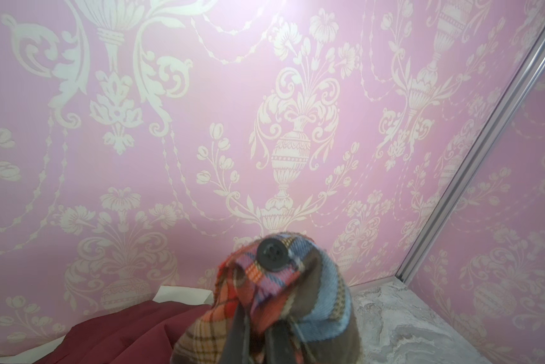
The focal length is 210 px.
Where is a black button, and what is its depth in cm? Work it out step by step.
Position in the image: (272, 252)
Edges: (259, 244), (285, 266)
Apparent size = sqrt((285 - 259)^2 + (266 - 244)^2) = 34 px
Actual size: about 1.3 cm
Depth = focal length * actual size / apparent size = 210 * 1.3 / 34 = 8.0 cm
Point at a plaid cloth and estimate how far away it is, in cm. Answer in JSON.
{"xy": [291, 293], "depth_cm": 8.0}
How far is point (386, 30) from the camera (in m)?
0.366
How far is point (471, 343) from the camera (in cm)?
63.5
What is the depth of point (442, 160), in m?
0.594
